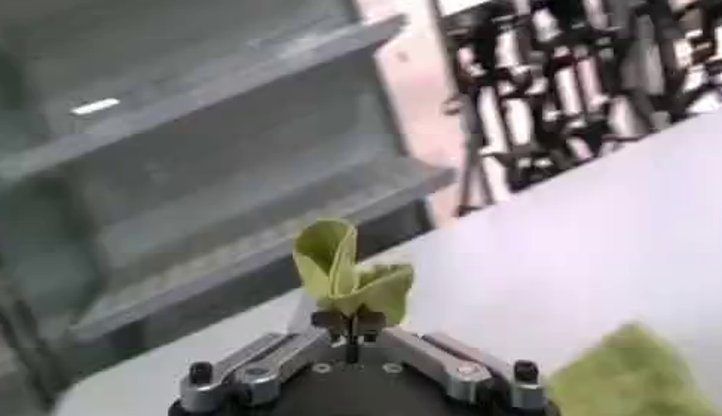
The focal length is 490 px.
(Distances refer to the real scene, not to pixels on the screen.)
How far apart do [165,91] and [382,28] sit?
0.623 metres

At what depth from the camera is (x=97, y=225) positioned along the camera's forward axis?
4.215ft

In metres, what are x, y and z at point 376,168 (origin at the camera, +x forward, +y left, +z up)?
(1.362, -0.039, 0.109)

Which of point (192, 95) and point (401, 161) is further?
point (401, 161)

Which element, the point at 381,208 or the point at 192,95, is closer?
the point at 192,95

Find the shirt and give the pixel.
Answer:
[651, 404]

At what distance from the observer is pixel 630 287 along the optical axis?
0.425 meters

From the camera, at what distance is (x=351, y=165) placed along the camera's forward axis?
1.457 m

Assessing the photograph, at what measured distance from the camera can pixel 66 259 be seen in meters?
1.105

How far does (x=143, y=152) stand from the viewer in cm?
128.9

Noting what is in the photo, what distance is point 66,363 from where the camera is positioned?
36.53 inches

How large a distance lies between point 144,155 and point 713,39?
162.0 centimetres

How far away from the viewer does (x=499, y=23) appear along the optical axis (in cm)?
121.4

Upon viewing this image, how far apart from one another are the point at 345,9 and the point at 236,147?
1.697ft

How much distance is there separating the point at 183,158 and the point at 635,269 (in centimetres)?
115.5

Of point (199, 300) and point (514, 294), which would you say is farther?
point (199, 300)

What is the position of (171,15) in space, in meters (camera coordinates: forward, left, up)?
(1.286, 0.519, 0.526)

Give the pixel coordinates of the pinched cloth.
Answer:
(349, 275)

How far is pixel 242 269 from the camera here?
3.485ft
